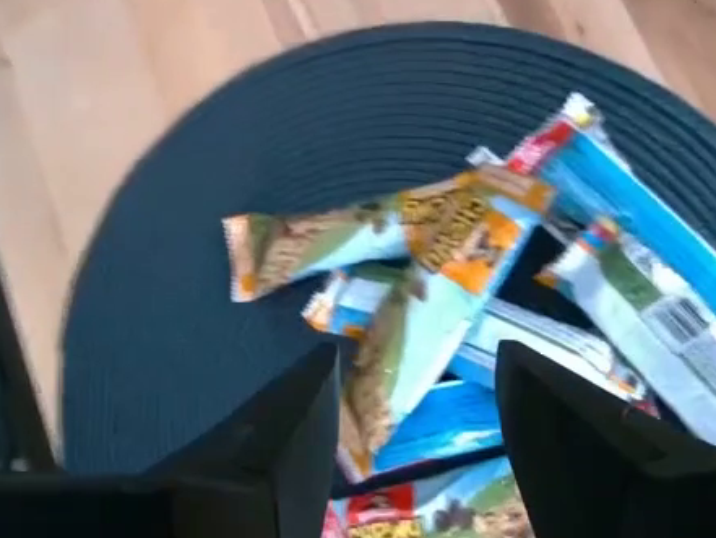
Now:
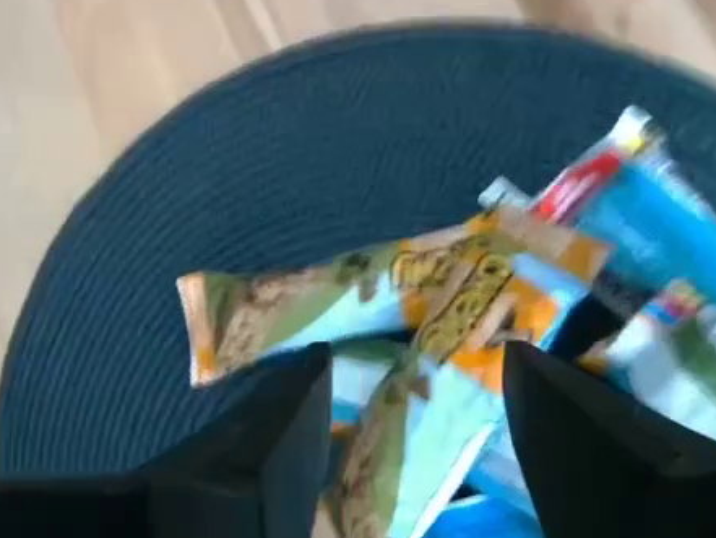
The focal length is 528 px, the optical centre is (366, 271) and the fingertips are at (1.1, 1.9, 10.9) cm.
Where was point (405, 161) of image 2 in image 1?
[408, 131]
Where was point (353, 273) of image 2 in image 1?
[367, 214]
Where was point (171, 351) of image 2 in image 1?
[217, 273]
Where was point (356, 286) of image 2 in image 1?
[370, 223]
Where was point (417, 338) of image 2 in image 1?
[417, 257]
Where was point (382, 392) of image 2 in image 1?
[388, 299]
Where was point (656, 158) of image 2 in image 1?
[597, 132]
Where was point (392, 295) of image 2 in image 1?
[398, 229]
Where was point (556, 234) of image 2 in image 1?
[520, 183]
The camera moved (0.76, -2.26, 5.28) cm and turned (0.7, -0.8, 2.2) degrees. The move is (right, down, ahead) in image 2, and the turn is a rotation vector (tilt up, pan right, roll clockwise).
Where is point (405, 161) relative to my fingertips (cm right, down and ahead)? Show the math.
Match in image 1: (408, 131)
Lens distortion: small
Without the rotation = (408, 131) rotated by (-0.7, 0.8, -2.2) degrees = (410, 136)
Shift in y = 136 - 161 = -25 px
Pixels from centre = 136 - 271 = -135 px
Depth = (focal length * move down - pixels from centre * move ahead) / shift = (528 * (-2.26) - (-135) * 5.28) / (-25) = (-1193.28 - (-712.8)) / (-25) = -480.48 / (-25) = 19.2 cm
Right of the camera = (x - centre x) * depth / focal length = (405 - 366) * 19.2 / 528 = 1.4 cm
Down from the camera = (y - centre y) * depth / focal length = (161 - 271) * 19.2 / 528 = -4.0 cm
From the fingertips = (right, down, depth) - fingertips = (1.4, -4.0, 19.2) - (1.1, 1.9, 10.9) = (0.3, -5.9, 8.3) cm
Between the fingers? no
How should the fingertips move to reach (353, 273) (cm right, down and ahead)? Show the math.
Match in image 1: (367, 214)
Lens distortion: small
Without the rotation = (367, 214) rotated by (-0.7, 0.8, -2.2) degrees = (372, 220)
Shift in y = 220 - 273 = -53 px
Pixels from centre = 220 - 271 = -51 px
Depth = (focal length * move down - pixels from centre * move ahead) / shift = (528 * (-2.26) - (-51) * 5.28) / (-53) = (-1193.28 - (-269.28)) / (-53) = -924 / (-53) = 17.4 cm
Right of the camera = (x - centre x) * depth / focal length = (353 - 366) * 17.4 / 528 = -0.4 cm
Down from the camera = (y - centre y) * depth / focal length = (273 - 271) * 17.4 / 528 = 0.1 cm
From the fingertips = (right, down, depth) - fingertips = (-0.4, 0.1, 17.4) - (1.1, 1.9, 10.9) = (-1.5, -1.8, 6.5) cm
Between the fingers? no
